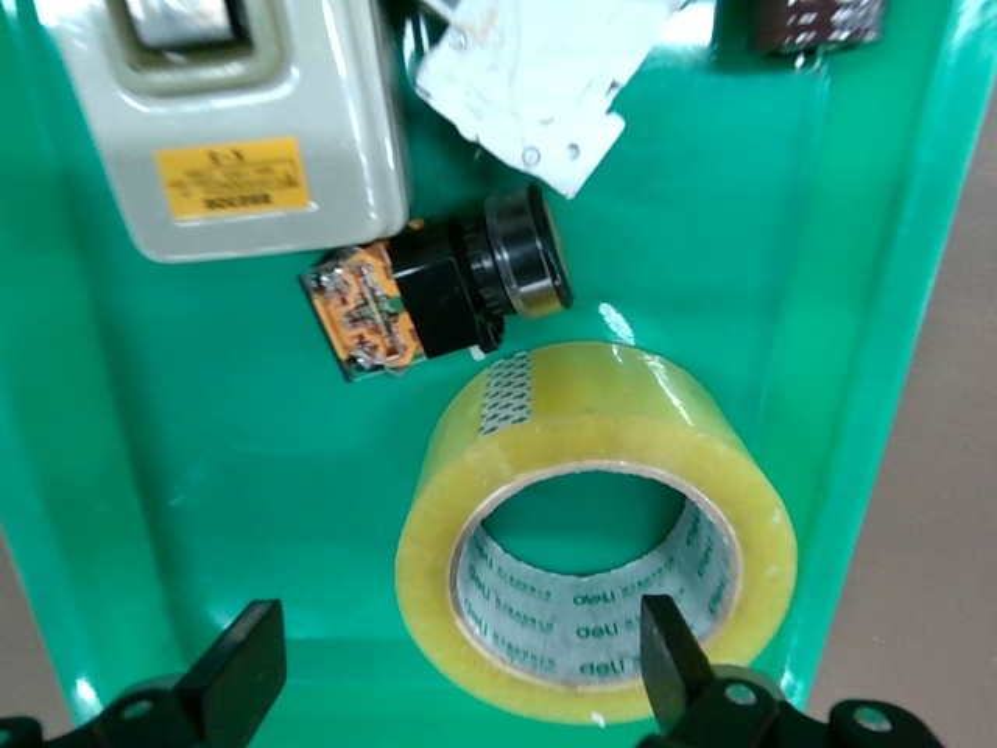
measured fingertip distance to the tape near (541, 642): 0.044 m
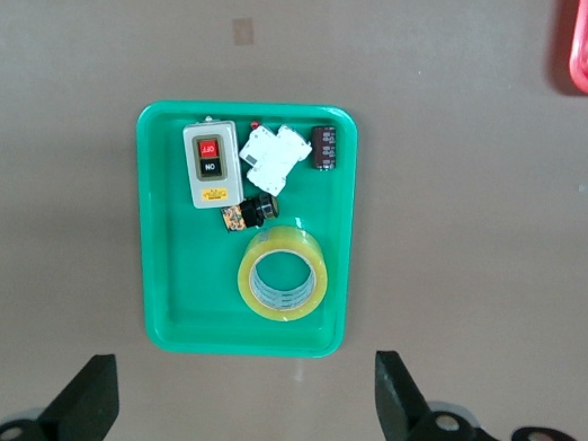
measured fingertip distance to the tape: 0.400 m
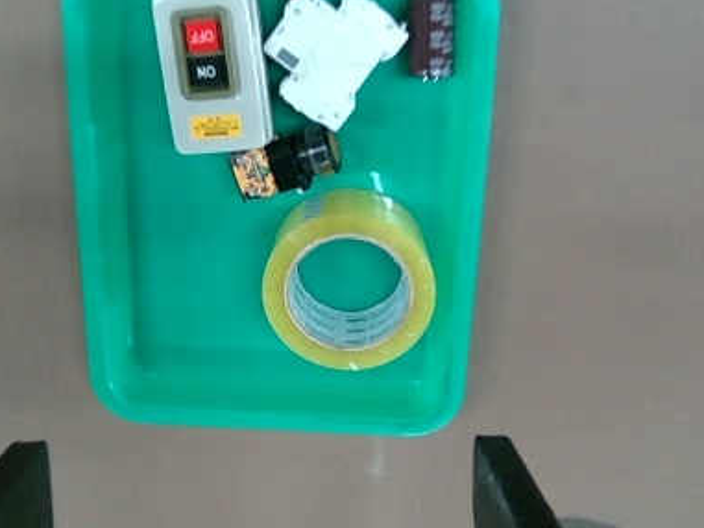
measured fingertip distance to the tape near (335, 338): 0.316 m
